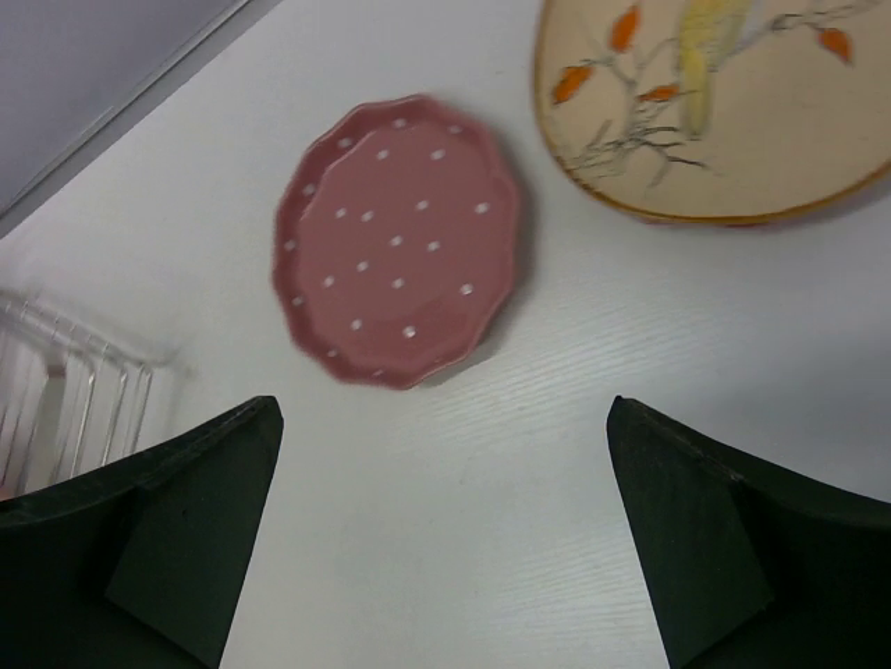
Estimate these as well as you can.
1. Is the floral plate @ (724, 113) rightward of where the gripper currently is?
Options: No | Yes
Yes
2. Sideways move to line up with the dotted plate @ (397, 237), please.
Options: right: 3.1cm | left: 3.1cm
left: 3.1cm
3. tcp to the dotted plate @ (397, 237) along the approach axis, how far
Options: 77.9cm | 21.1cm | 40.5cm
21.1cm
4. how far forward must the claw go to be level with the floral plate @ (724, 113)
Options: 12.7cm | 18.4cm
18.4cm
